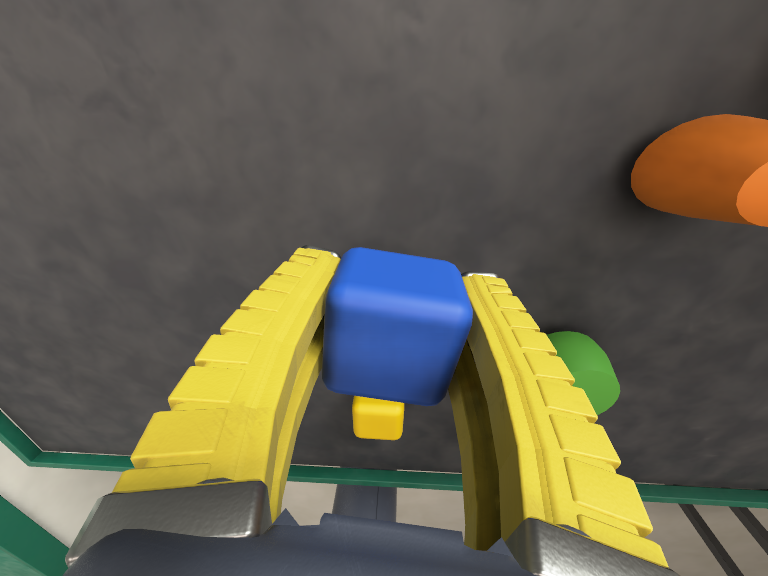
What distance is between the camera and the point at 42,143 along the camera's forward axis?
26.6cm

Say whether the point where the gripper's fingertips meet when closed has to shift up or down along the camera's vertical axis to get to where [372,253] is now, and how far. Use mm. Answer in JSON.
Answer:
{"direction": "up", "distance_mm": 23}

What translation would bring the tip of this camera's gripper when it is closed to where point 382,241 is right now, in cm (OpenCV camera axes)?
(-0.6, -5.3, 14.7)

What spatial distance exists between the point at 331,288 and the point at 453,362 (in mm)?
54

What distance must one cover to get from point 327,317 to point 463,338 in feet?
0.16

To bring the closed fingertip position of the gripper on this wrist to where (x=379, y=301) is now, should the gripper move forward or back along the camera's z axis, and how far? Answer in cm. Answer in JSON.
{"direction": "back", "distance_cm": 4.2}

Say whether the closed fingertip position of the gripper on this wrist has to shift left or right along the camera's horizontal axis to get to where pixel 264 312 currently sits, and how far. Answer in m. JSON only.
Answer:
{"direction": "left", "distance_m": 0.042}

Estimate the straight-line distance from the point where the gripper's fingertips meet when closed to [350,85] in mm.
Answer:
186

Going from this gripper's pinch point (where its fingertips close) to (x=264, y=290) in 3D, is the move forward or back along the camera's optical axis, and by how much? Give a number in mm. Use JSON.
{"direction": "back", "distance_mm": 43}

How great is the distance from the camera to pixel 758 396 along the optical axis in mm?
367

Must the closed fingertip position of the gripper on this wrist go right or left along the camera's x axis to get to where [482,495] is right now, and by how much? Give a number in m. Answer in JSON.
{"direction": "right", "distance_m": 0.023}

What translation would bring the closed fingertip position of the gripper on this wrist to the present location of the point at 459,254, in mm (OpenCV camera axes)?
(69, -41, 149)

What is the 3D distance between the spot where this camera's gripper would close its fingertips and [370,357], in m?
0.04

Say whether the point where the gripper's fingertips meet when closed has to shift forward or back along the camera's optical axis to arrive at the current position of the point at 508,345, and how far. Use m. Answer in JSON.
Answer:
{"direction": "back", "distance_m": 0.050}

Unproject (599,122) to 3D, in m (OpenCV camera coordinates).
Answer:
(0.166, -0.128, 0.233)

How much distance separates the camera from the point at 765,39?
20.3 centimetres

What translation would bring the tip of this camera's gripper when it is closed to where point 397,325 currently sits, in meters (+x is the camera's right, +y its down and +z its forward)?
(0.000, 0.005, -0.041)

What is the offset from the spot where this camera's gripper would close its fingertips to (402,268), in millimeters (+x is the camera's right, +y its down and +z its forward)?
(3, -16, -25)

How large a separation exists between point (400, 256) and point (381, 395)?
0.06 meters

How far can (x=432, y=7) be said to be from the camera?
205mm
